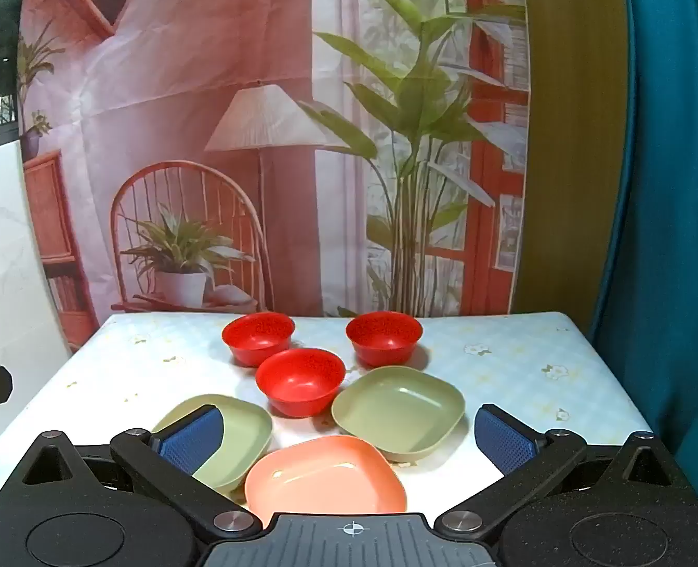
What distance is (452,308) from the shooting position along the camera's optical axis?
78.6 cm

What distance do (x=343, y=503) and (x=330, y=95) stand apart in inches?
25.58

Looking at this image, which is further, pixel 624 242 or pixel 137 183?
pixel 137 183

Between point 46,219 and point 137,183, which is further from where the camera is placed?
point 46,219

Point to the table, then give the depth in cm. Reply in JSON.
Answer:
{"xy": [523, 369], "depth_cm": 56.0}

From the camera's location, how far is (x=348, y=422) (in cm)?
46.9

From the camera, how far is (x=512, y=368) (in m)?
0.566

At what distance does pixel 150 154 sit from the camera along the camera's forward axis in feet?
2.434

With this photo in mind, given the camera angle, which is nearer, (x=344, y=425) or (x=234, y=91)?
(x=344, y=425)

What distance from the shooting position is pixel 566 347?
2.000ft

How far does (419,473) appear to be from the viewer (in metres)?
0.392

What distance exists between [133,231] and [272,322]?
46.4 cm

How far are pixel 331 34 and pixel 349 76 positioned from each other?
92 mm

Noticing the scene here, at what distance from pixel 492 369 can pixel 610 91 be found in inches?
24.83

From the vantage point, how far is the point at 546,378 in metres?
0.535

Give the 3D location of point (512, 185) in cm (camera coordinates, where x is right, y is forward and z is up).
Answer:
(30.8, 67.5, 18.9)

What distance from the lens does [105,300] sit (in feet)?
3.003

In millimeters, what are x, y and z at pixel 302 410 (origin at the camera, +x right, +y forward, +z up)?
(-58, 466, -158)
